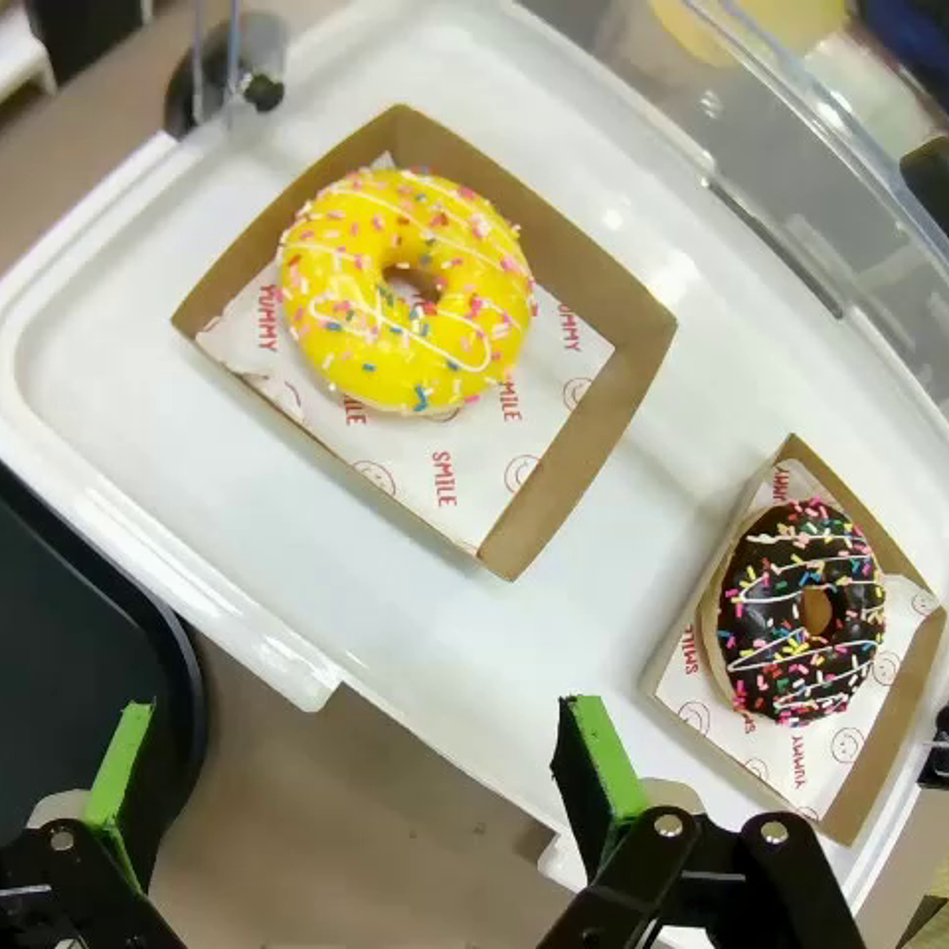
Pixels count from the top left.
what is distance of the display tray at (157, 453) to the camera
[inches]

9.5

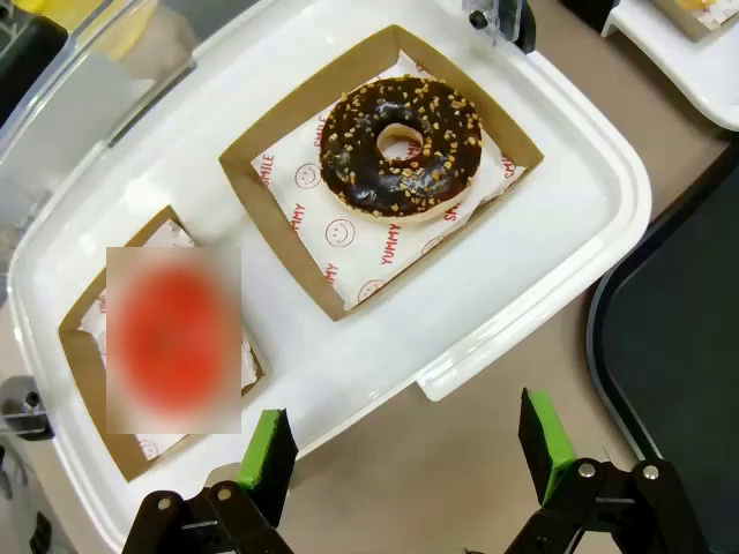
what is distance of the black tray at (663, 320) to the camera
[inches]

8.2

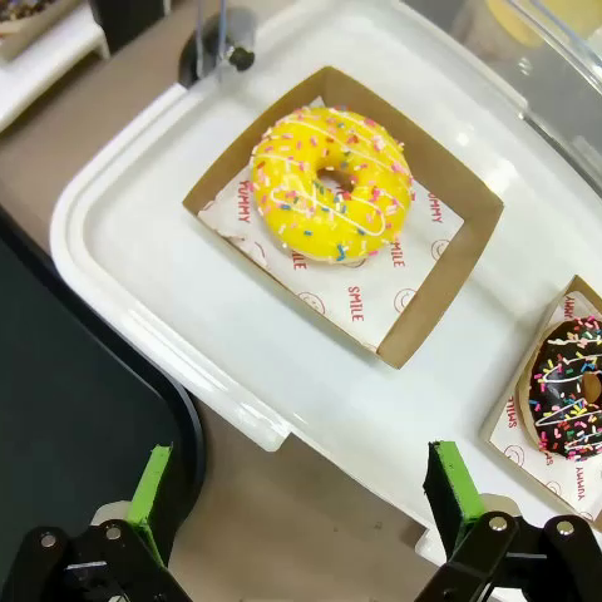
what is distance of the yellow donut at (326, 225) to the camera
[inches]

9.0

